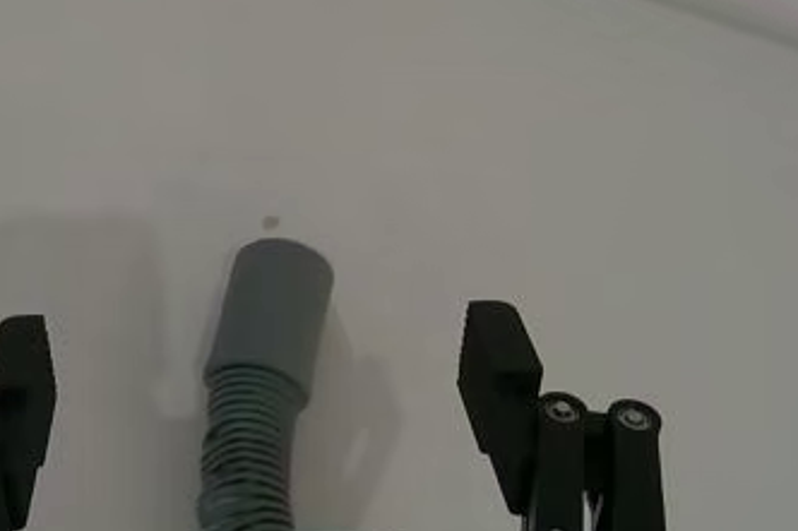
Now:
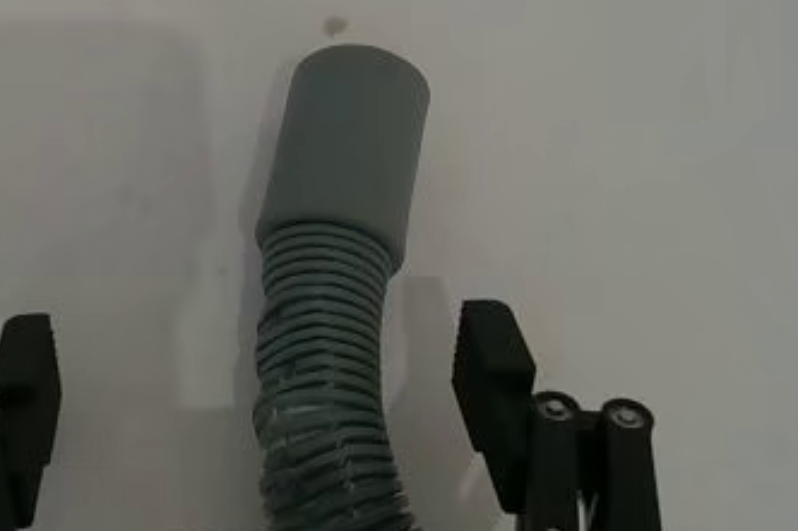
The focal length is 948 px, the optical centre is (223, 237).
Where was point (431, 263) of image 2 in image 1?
[332, 397]
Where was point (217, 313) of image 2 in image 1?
[171, 434]
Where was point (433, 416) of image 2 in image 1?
[331, 511]
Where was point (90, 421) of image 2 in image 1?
[74, 513]
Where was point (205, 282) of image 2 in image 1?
[163, 410]
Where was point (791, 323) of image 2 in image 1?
hidden
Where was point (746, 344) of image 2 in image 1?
hidden
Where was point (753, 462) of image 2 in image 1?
out of view
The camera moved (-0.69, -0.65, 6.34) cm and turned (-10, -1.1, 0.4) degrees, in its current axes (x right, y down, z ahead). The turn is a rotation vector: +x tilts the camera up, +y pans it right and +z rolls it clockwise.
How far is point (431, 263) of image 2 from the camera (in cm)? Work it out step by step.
In image 1: (332, 397)
Lens distortion: small
With the camera's turn undone = (332, 397) rotated by (10, 1.1, -0.4) degrees = (349, 229)
Parallax in x = 349 - 431 = -82 px
Pixels from centre = 349 - 223 = 126 px
Depth = (focal length × move right - pixels from centre × move ahead) / parallax = (948 × (-0.69) - 126 × 6.34) / (-82) = (-654.12 - 798.84) / (-82) = -1452.96 / (-82) = 17.7 cm
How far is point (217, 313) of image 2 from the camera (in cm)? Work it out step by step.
In image 1: (171, 434)
Lens distortion: small
With the camera's turn undone = (171, 434) rotated by (10, 1.1, -0.4) degrees = (191, 266)
Parallax in y = 266 - 313 = -47 px
Pixels from centre = 266 - 237 = 29 px
Depth = (focal length × move down - pixels from centre × move ahead) / parallax = (948 × (-0.65) - 29 × 6.34) / (-47) = (-616.2 - 183.86) / (-47) = -800.06 / (-47) = 17.0 cm
